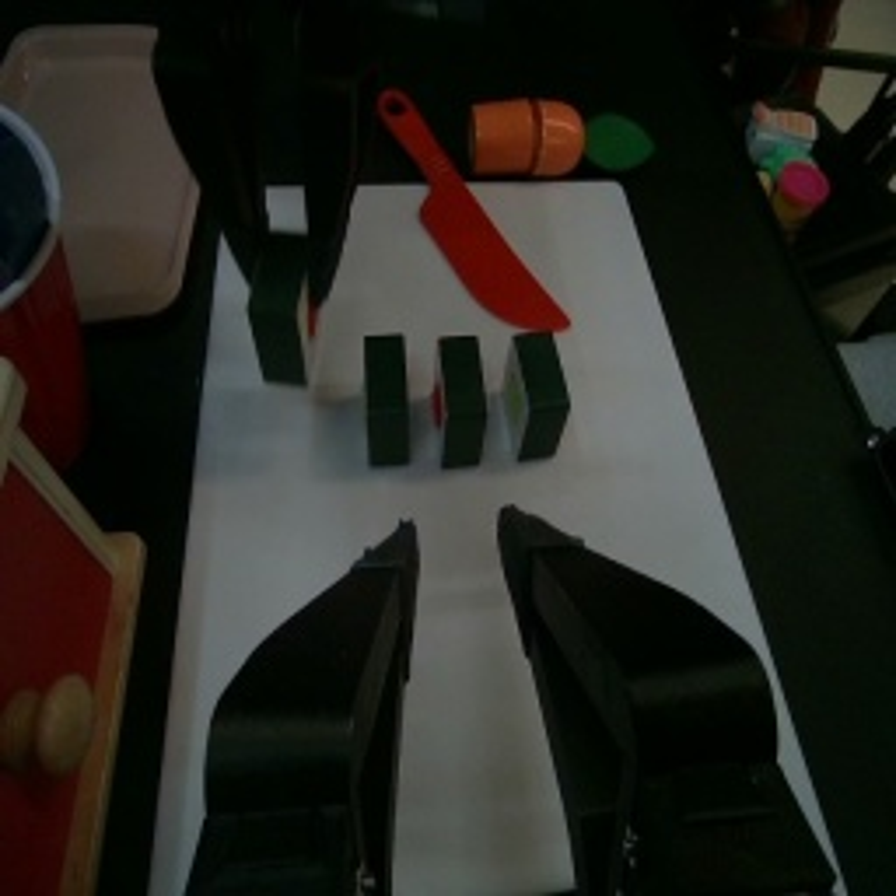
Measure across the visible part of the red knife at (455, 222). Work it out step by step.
Real size ≈ 3.7 cm
Endpoints: (430, 241), (482, 204)
Size in the image = √((482 - 430)² + (241 - 204)²) = 64 px
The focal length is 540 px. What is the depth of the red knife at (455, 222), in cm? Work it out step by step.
Depth = focal length · real size / size in the image = 540 · 3.7 / 64 = 31.2 cm
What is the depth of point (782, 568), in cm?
24.4
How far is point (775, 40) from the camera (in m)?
0.99
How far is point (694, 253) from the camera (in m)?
0.33
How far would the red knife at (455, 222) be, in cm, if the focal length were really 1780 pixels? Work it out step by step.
Depth = focal length · real size / size in the image = 1780 · 3.7 / 64 = 102.9 cm
